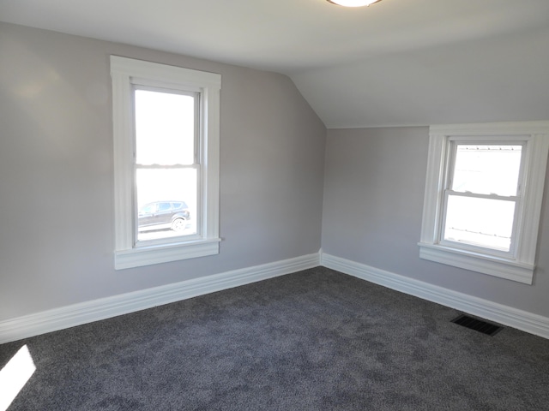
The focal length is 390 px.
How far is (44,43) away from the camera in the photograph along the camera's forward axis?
2.79m

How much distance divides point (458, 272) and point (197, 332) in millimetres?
2441

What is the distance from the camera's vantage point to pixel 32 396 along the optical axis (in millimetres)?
2254

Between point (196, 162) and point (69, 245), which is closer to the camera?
point (69, 245)

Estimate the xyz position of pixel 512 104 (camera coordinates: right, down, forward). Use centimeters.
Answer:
(188, -80, 308)

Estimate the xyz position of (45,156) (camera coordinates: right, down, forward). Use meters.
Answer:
(-1.68, -0.36, 2.88)

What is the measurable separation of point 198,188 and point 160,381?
6.05 ft

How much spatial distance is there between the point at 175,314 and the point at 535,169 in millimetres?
3229

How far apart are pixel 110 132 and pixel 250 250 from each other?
1.86 m

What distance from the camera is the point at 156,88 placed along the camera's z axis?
3402 millimetres

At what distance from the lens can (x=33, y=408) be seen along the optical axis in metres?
2.16

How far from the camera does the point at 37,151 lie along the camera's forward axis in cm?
284

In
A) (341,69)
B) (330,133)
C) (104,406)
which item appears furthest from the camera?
(330,133)

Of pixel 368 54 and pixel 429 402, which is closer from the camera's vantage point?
pixel 429 402

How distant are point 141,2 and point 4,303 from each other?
231 cm

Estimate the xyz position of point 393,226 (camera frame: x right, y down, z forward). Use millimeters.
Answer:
(1276, 226, 4195)

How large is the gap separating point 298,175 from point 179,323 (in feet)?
7.11

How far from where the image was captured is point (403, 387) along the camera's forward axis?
8.02 ft

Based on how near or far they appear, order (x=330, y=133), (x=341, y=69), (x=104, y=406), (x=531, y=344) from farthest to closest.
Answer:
(x=330, y=133) > (x=341, y=69) > (x=531, y=344) > (x=104, y=406)

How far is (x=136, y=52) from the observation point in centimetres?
320

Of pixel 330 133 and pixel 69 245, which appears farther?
pixel 330 133

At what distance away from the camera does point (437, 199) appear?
150 inches

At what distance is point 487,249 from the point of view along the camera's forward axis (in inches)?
139
